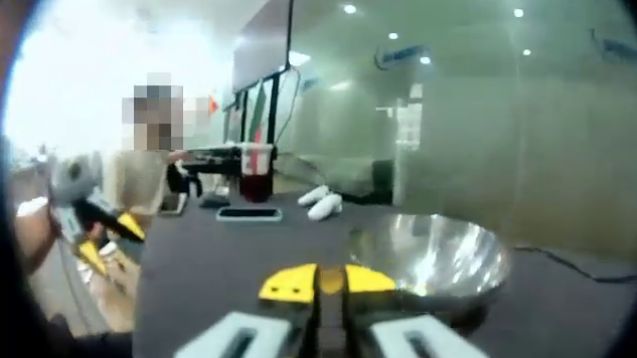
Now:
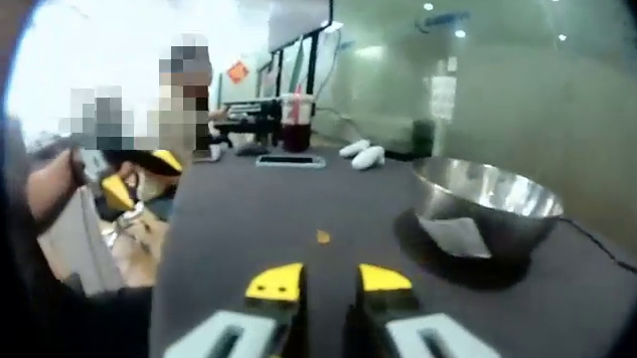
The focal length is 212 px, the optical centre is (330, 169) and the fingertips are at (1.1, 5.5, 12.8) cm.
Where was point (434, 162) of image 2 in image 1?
[375, 224]
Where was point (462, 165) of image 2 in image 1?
[406, 222]
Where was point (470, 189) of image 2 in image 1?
[416, 246]
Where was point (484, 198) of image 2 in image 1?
[430, 255]
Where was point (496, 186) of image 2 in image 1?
[444, 241]
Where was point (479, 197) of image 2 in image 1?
[426, 254]
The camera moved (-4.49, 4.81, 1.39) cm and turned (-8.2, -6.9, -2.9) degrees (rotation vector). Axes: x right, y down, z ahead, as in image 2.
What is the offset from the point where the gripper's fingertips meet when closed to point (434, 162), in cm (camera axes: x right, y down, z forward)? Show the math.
In image 1: (375, 224)
Lens distortion: too large to triangulate
Depth by eye ≈ 26.3 cm
Right of the camera ≈ 14.0 cm
Down from the camera ≈ -0.9 cm
From the fingertips = (right, down, depth) - fingertips = (14.0, -0.9, 26.3) - (1.1, 5.5, 12.8) = (12.9, -6.4, 13.5) cm
Is that point where the fingertips would close? no
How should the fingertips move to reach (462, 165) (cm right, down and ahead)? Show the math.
In image 1: (406, 222)
Lens distortion: too large to triangulate
Depth by eye ≈ 26.2 cm
Right of the camera ≈ 18.8 cm
Down from the camera ≈ -0.5 cm
From the fingertips = (right, down, depth) - fingertips = (18.8, -0.5, 26.2) - (1.1, 5.5, 12.8) = (17.7, -6.0, 13.4) cm
Is that point where the fingertips would close? no
